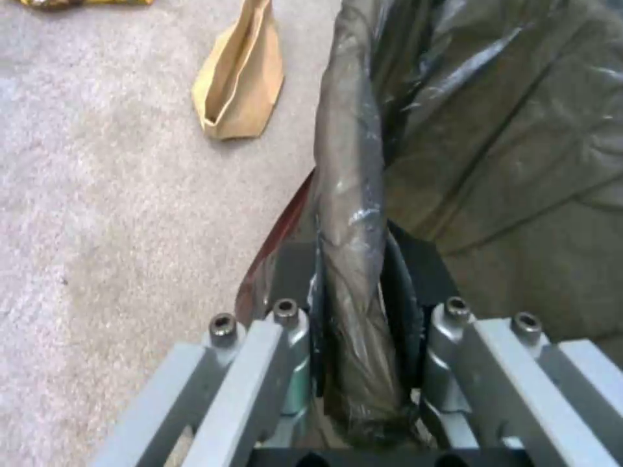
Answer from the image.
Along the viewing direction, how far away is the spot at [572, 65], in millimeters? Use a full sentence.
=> The depth of the spot at [572, 65] is 169 millimeters.
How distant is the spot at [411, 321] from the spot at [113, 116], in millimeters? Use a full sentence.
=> The spot at [113, 116] and the spot at [411, 321] sit about 385 millimeters from each other.
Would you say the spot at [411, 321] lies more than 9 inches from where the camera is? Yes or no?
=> No.
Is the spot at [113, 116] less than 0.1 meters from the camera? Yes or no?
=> No.
